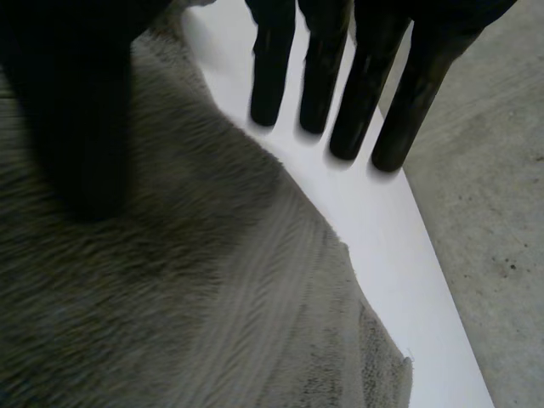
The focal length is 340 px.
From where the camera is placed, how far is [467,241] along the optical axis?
0.44 m

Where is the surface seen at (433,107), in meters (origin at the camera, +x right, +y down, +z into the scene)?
(0.246, -0.141, 0.499)

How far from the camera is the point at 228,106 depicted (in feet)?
0.67

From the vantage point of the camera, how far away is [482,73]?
0.46 m

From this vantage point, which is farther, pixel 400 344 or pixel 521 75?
pixel 521 75

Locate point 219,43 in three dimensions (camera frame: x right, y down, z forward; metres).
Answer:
(-0.033, -0.107, 0.227)

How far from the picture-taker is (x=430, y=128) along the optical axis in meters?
0.50

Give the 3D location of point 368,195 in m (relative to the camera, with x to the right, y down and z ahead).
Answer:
(0.099, -0.005, 0.333)

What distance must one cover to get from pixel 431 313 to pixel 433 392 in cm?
9.1

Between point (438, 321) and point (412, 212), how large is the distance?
0.497ft

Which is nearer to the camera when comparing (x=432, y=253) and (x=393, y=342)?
(x=393, y=342)

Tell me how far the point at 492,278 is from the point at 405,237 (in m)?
0.14

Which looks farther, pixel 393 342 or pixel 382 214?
pixel 382 214

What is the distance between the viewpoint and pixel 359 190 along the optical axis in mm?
319

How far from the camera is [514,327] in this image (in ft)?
1.28

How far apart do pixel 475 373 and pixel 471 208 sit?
0.20 m

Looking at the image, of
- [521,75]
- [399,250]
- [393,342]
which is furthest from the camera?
[521,75]

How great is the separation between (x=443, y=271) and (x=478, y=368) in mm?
120

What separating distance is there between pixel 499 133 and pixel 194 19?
415 millimetres

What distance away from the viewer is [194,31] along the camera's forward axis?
0.685 feet

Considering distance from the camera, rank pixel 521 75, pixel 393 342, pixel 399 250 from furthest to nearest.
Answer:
pixel 521 75 → pixel 399 250 → pixel 393 342

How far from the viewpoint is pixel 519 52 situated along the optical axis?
43.6cm

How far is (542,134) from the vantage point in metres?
0.40
